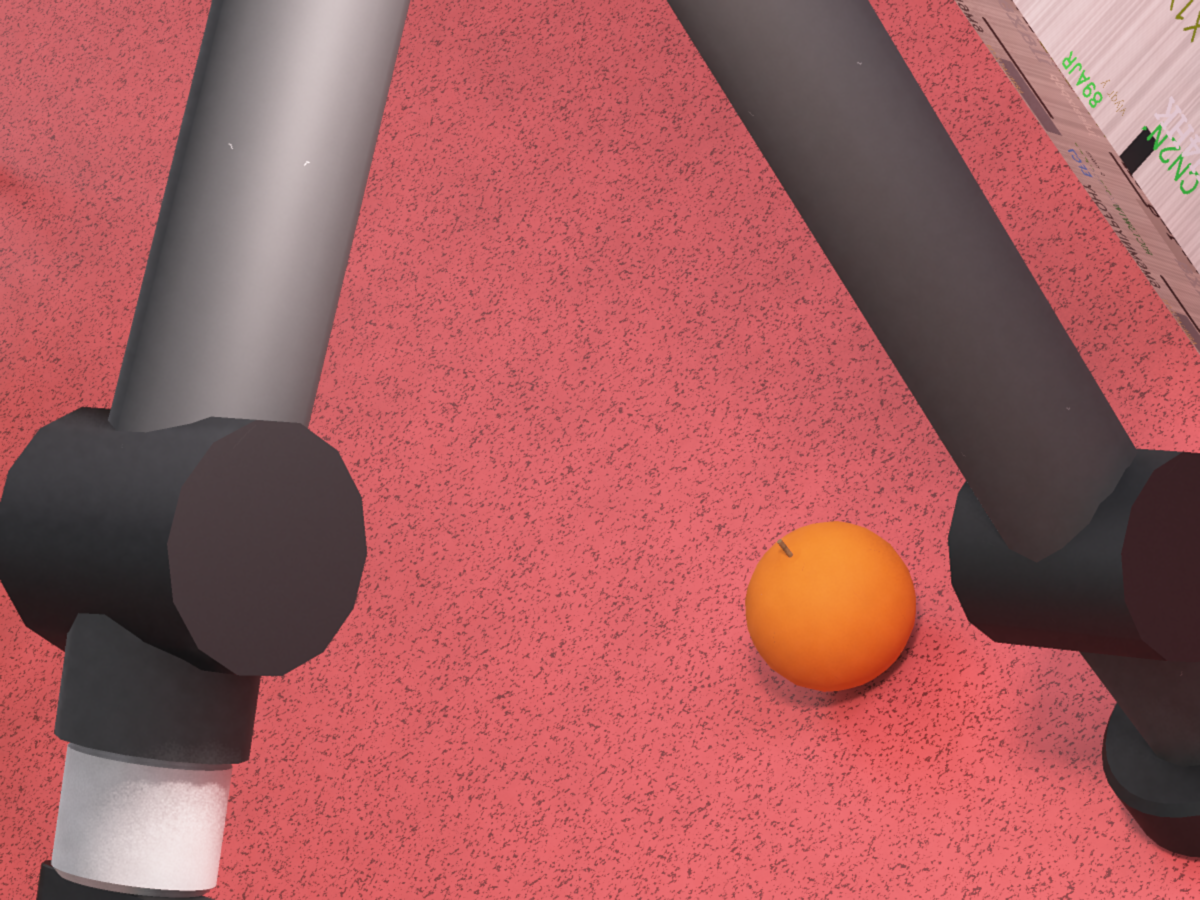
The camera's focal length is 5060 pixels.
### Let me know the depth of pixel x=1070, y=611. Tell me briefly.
Around 2.01 m.

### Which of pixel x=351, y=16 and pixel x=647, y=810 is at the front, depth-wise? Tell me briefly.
Looks like pixel x=351, y=16.

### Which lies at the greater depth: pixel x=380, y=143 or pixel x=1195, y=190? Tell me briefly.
Pixel x=380, y=143 is further.

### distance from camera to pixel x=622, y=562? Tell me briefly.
The depth is 2.45 m.

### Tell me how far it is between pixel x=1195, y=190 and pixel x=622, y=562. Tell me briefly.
About 0.40 m apart.

